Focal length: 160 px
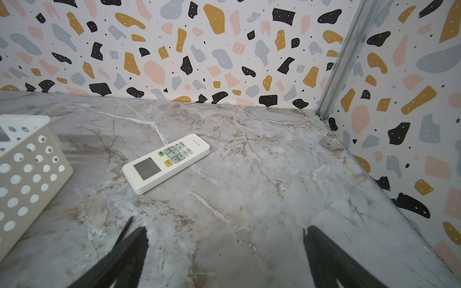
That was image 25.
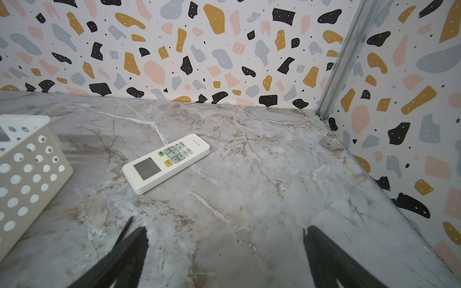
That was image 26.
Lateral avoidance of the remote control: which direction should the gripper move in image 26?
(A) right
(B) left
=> A
